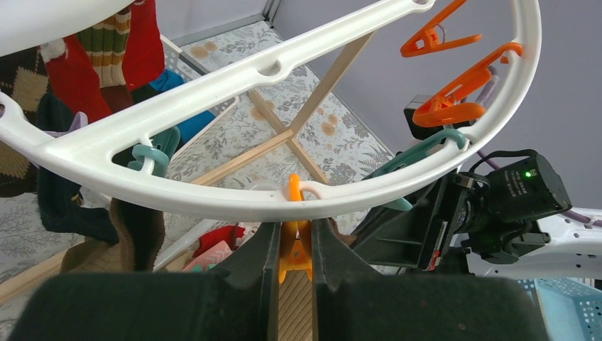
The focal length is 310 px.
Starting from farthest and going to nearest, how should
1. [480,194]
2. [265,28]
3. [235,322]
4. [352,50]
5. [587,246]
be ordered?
[265,28] > [352,50] > [587,246] > [480,194] > [235,322]

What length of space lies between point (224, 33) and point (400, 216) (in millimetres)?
698

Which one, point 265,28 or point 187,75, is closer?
point 187,75

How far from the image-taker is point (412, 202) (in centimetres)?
27.5

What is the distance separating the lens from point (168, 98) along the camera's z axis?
116 millimetres

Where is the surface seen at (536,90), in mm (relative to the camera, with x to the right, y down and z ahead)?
(474, -168, 612)

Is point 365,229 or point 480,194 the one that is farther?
point 480,194

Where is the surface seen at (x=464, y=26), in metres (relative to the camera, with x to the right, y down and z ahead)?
(0.341, -0.309, 0.635)

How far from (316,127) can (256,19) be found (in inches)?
14.89

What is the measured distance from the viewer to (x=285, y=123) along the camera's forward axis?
2.380ft

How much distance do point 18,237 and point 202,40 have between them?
540mm

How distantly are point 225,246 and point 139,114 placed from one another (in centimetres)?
36.1

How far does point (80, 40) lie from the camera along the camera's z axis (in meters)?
0.295

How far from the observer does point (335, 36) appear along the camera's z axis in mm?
149

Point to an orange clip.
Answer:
(295, 249)

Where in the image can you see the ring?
(233, 202)

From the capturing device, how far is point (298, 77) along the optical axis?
32.21 inches

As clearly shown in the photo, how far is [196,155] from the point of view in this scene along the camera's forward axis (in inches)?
23.19

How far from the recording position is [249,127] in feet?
2.216
